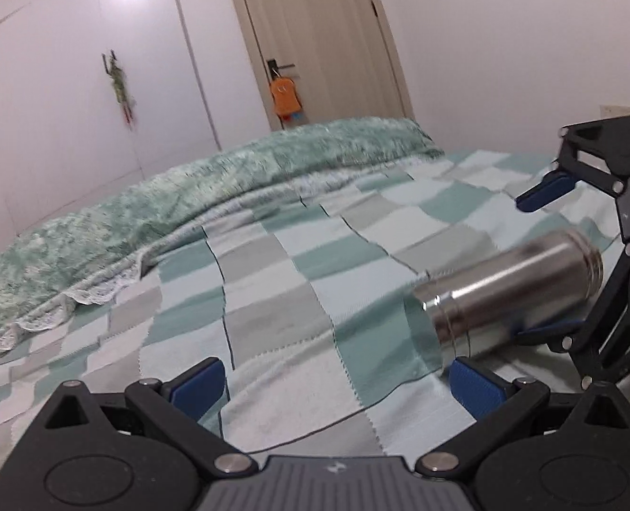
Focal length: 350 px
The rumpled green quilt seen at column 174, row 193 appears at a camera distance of 0.74 metres.
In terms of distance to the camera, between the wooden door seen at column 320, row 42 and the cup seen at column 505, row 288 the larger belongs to the wooden door.
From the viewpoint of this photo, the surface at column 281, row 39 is 1.77 metres away.
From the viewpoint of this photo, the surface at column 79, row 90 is 1.46 metres away.
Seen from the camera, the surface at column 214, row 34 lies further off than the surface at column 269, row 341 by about 1.33 metres.
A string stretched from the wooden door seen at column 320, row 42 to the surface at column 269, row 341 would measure 2.04 metres.
